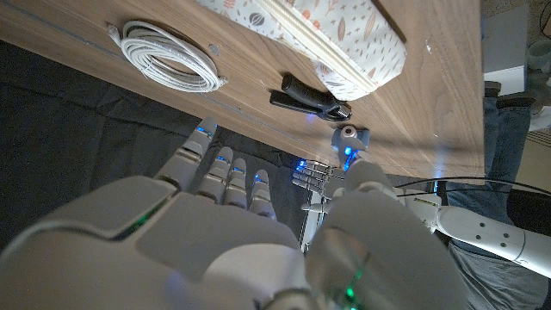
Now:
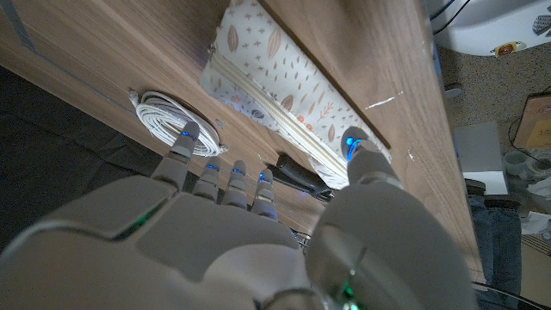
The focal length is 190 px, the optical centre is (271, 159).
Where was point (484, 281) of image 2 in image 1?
[483, 175]
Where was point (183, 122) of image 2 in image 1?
[176, 54]
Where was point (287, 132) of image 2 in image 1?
[291, 35]
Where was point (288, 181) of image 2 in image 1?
[294, 104]
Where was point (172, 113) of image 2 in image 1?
[161, 44]
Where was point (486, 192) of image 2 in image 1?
[501, 92]
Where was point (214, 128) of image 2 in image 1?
[209, 57]
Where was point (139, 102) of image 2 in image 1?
[120, 37]
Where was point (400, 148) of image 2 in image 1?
[417, 40]
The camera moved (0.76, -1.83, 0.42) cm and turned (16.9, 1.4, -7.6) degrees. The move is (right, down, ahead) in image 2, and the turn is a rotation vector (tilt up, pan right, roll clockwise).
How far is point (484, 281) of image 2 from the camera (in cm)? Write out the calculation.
Same point in image 1: (483, 175)
Lens distortion: small, but non-square pixels can throw off triangulation
Estimated depth ≈ 49.8 cm
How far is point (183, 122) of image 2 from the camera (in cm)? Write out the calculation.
Same point in image 1: (176, 54)
Lens distortion: small, but non-square pixels can throw off triangulation
Estimated depth ≈ 28.2 cm
